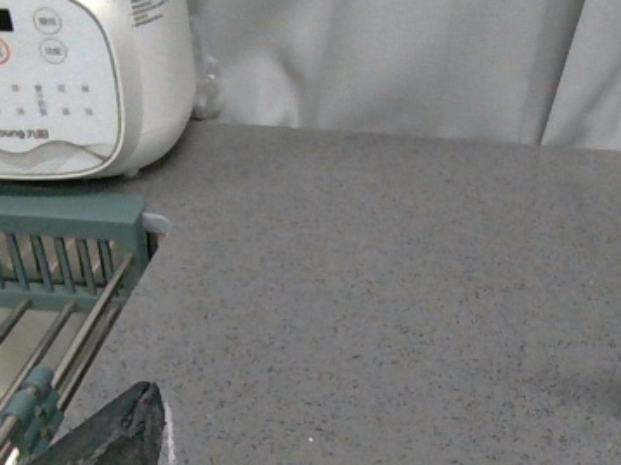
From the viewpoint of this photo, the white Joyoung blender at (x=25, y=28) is 0.487m away.
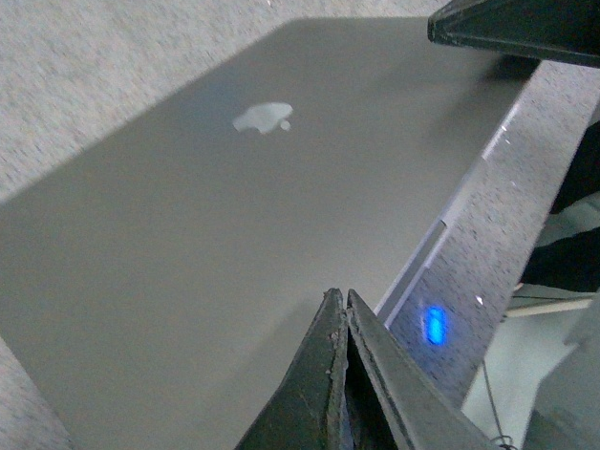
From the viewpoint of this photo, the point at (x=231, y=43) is 0.338m away.
